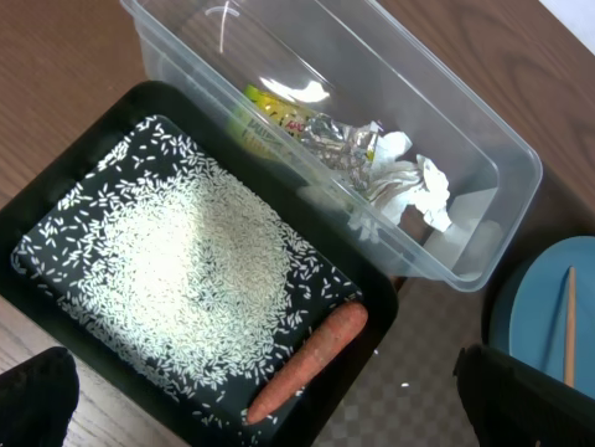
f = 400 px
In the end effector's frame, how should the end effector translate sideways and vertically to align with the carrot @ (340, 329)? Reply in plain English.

Move the gripper 6.1cm right and 14.4cm down.

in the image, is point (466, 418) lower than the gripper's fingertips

Yes.

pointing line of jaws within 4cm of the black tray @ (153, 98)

No

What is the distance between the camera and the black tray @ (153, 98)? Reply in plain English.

I'd estimate 32.0cm.

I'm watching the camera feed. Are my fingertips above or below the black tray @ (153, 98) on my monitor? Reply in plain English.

The fingertips appear below the black tray @ (153, 98) in the photo.

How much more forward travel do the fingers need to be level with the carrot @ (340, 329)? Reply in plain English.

18.1cm or so.

